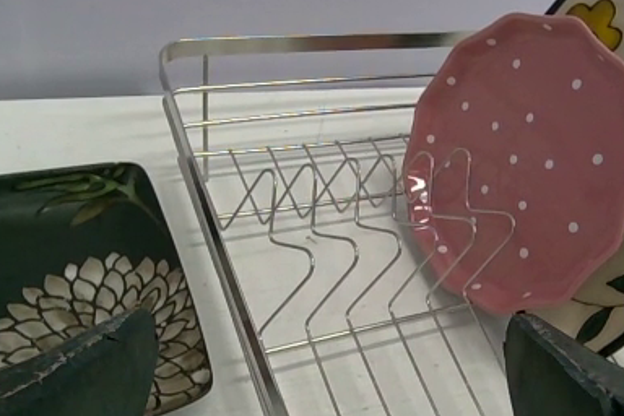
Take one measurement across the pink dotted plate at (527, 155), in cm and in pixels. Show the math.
Real span ≈ 18.9 cm
Edge pixels: (496, 22), (552, 302)
Span in pixels = √((552 − 496)² + (302 − 22)²) = 286 px
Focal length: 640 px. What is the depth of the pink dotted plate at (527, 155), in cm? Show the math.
Depth = focal length × real span / span in pixels = 640 × 18.9 / 286 = 42.3 cm
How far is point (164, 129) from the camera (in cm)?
51.5
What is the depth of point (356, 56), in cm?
59.6
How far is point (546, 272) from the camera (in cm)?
40.5
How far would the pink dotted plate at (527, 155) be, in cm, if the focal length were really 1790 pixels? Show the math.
Depth = focal length × real span / span in pixels = 1790 × 18.9 / 286 = 118.3 cm
